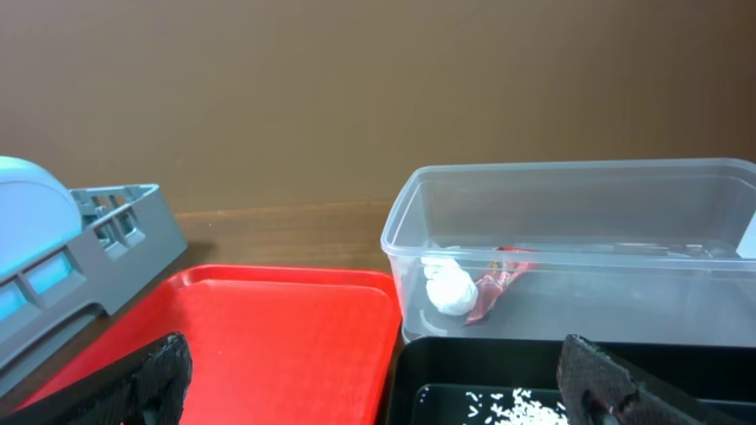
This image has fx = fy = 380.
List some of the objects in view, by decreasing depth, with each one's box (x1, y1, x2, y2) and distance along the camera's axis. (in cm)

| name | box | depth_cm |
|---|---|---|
| gray dish rack | [0, 184, 187, 395] | 48.2 |
| clear plastic bin | [382, 159, 756, 346] | 39.9 |
| red tray | [26, 266, 400, 425] | 36.6 |
| light blue plate | [0, 156, 82, 320] | 36.5 |
| black tray | [387, 338, 756, 425] | 29.9 |
| red plastic wrapper | [465, 247, 535, 325] | 28.5 |

